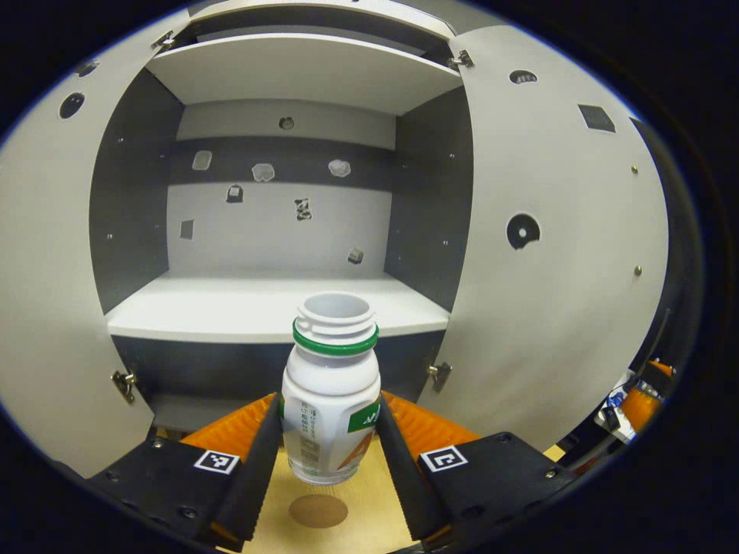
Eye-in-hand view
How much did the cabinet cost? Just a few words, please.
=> Can't tell from the photo.
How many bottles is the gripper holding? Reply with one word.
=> One
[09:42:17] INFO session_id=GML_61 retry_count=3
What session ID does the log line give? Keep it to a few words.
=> GML_61
Please report the distance between the lens and the surface at (x=522, y=200). I need it in cm. Use a full sentence.
=> From the viewpoint of this photo, the surface at (x=522, y=200) is 21.4 cm away.
how far away is the white bottle at (x=330, y=369) from the camera in this shot
I need it in cm. Use a full sentence.
=> The white bottle at (x=330, y=369) appears at a camera distance of 9.2 cm.
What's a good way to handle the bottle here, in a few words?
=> Keep it upright; grip it gently.
